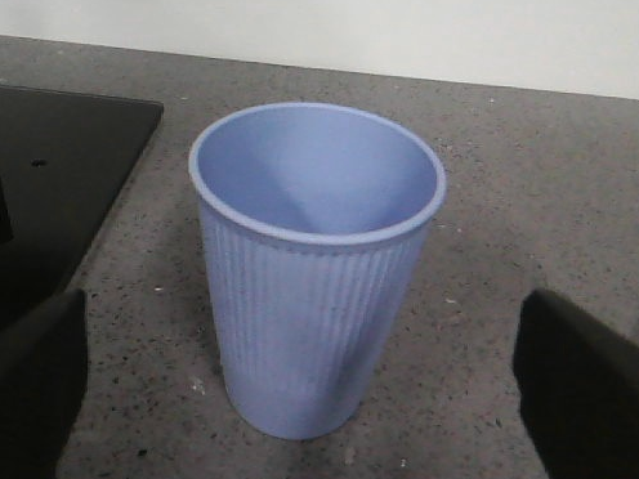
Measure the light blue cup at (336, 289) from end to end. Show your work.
Actual size ≈ 11.7 cm
Edges: (306, 103), (356, 407)
Size in pixels = sqrt((356 - 306)^2 + (407 - 103)^2) = 308 px
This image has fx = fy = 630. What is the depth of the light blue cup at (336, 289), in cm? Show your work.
Depth = focal length * actual size / size in pixels = 630 * 11.7 / 308 = 23.9 cm
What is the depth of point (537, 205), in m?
0.39
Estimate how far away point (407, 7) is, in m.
0.50
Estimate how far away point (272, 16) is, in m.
0.51
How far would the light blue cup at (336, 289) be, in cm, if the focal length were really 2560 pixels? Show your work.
Depth = focal length * actual size / size in pixels = 2560 * 11.7 / 308 = 97.2 cm
